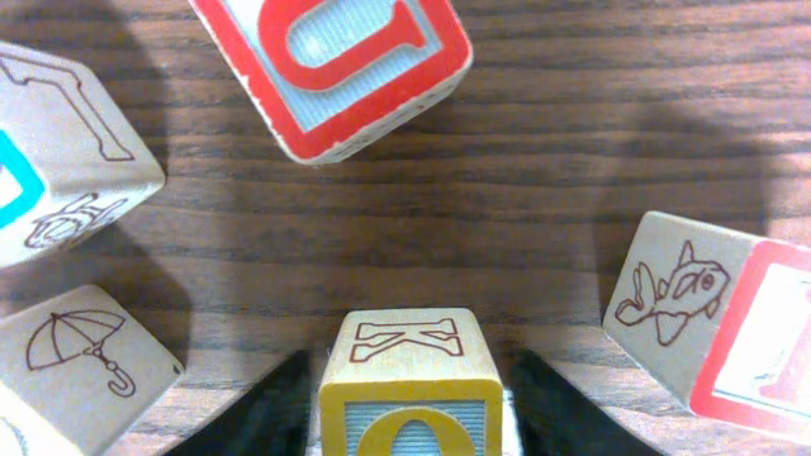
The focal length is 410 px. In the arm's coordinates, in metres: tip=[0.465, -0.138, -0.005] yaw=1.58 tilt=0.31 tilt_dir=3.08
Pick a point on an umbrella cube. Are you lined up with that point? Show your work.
Umbrella cube: pixel (89, 369)
Where the gripper would land: (404, 373)
Offset right in the image ≈ -0.060 m
Offset up in the image ≈ 0.010 m
Image right, in the arm's axes = (cos(yaw), sin(yaw)) = (cos(1.58), sin(1.58)) = (-0.009, 1.000)
Image up, in the arm's axes = (-sin(yaw), cos(yaw)) = (-1.000, -0.009)
Move = offset right × image right + offset up × image up = -0.060 × (-0.009, 1.000) + 0.010 × (-1.000, -0.009) = (-0.009, -0.060) m
New position = tip + move = (0.465, -0.138) + (-0.009, -0.060) = (0.456, -0.198) m
Length of the move = √((-0.009)² + (-0.060)²) = 0.061 m
Lined up (within 0.02 m)? 0.061 ≥ 0.02, so no
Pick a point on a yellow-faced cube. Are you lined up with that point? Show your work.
Yellow-faced cube: pixel (409, 394)
Where the gripper would land: (404, 373)
Offset right in the image ≈ 0.000 m
Offset up in the image ≈ 0.012 m (measured parallel to the ground, though from here the point appears below the landing spot)
Image right, in the arm's axes = (cos(yaw), sin(yaw)) = (cos(1.58), sin(1.58)) = (-0.009, 1.000)
Image up, in the arm's axes = (-sin(yaw), cos(yaw)) = (-1.000, -0.009)
Move = offset right × image right + offset up × image up = 0.000 × (-0.009, 1.000) + 0.012 × (-1.000, -0.009) = (-0.012, 0.000) m
New position = tip + move = (0.465, -0.138) + (-0.012, 0.000) = (0.453, -0.138) m
Length of the move = √((-0.012)² + 0.000²) = 0.012 m
Lined up (within 0.02 m)? 0.012 < 0.02, so yes
